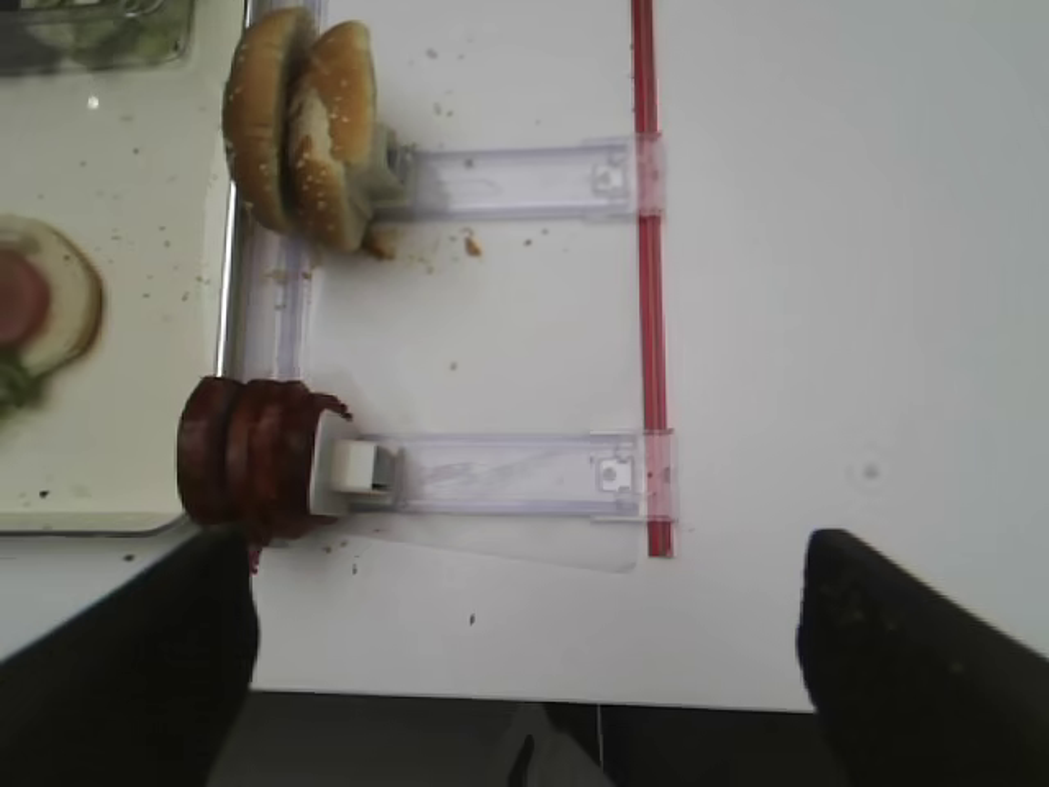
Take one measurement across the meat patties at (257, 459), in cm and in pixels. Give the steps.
Physical span: about 4.6 cm
Edge pixels: (177, 439), (310, 473)
Apparent span = sqrt((310 - 177)^2 + (473 - 439)^2) = 137 px
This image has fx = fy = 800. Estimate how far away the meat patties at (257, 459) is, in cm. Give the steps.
Distance = focal length * physical span / apparent span = 800 * 4.6 / 137 = 26.9 cm
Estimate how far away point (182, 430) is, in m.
0.281
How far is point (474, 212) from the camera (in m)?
0.368
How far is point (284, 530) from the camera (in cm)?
30.3
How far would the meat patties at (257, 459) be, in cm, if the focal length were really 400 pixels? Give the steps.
Distance = focal length * physical span / apparent span = 400 * 4.6 / 137 = 13.4 cm
